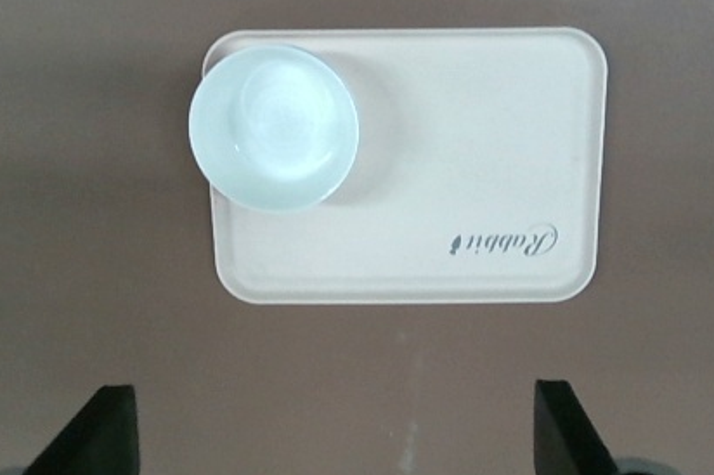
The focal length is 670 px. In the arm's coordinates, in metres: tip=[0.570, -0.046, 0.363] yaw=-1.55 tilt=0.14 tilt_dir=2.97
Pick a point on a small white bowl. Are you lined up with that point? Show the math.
Small white bowl: at (274, 132)
Spot straight below the gripper: (380, 113)
Gap right in the image ≈ -0.080 m
Gap up in the image ≈ -0.010 m
Image right, in the arm's axes = (cos(yaw), sin(yaw)) = (cos(-1.55), sin(-1.55)) = (0.021, -1.000)
Image up, in the arm's axes = (-sin(yaw), cos(yaw)) = (1.000, 0.021)
Move = gap right · image right + gap up · image up = -0.080 · (0.021, -1.000) + (-0.010) · (1.000, 0.021) = (-0.012, 0.080) m
Target = tip + move = (0.570, -0.046) + (-0.012, 0.080) = (0.558, 0.034) m
Distance to move = √((-0.012)² + 0.080²) = 0.081 m
Lined up (within 0.02 m)? 0.081 ≥ 0.02, so no
